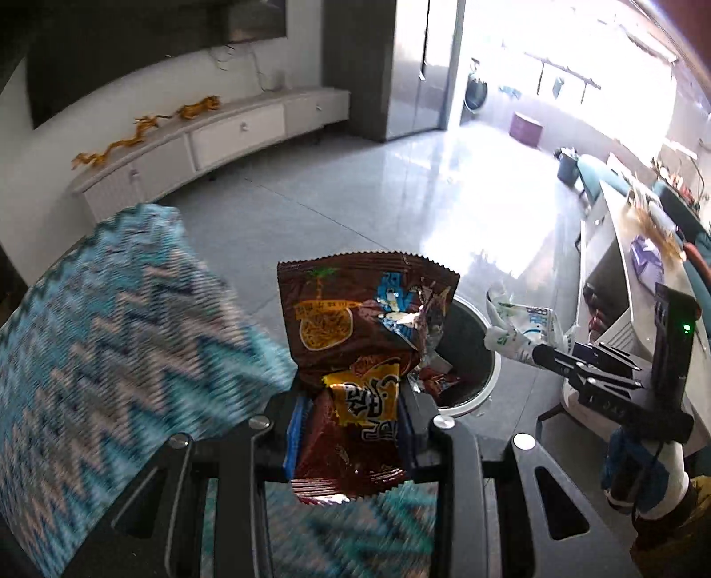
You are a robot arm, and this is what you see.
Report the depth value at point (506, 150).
2.149 meters.
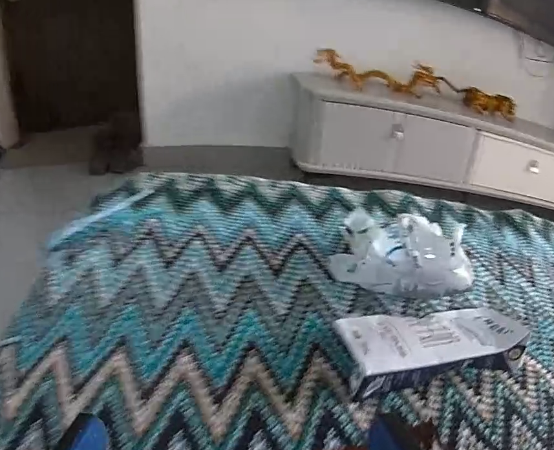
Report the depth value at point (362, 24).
1.371 meters.
